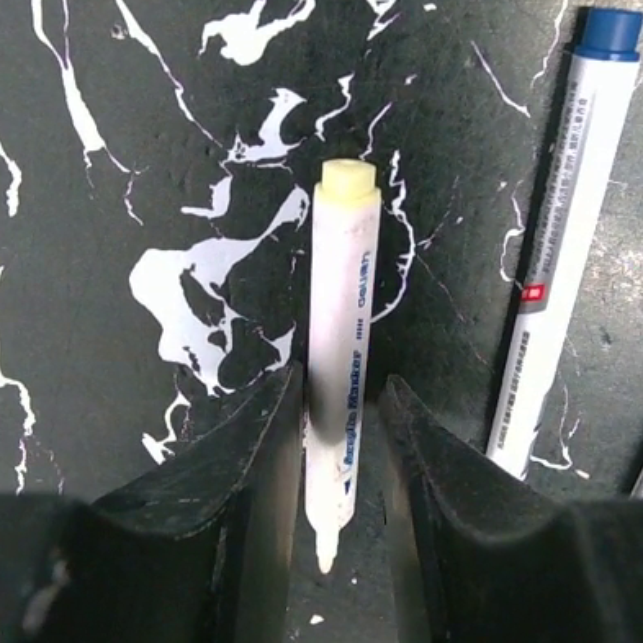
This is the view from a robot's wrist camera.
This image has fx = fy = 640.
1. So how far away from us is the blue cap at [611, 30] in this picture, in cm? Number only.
10.4
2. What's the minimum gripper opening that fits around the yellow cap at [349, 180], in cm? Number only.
1.0
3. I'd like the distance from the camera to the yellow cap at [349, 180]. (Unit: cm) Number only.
11.9
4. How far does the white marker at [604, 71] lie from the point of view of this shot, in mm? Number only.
105
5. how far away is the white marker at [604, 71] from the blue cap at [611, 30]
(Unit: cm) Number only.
0.6
